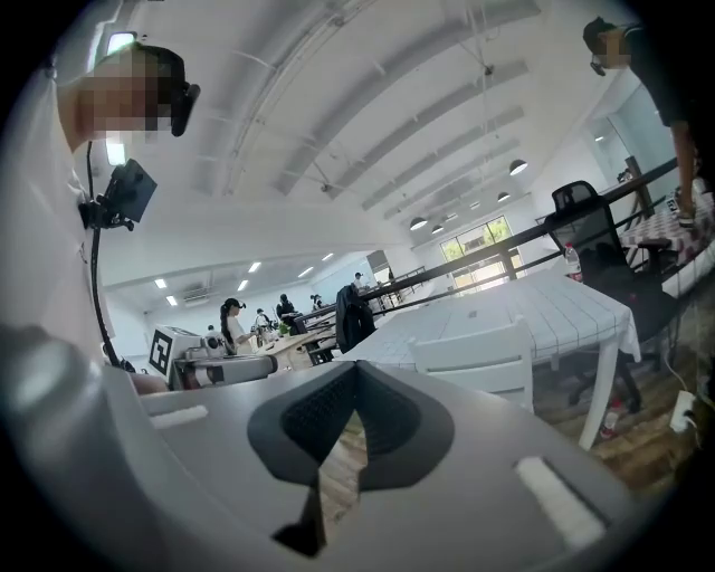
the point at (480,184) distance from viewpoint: 463 cm.
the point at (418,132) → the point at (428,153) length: 97 cm.
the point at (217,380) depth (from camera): 14 cm.
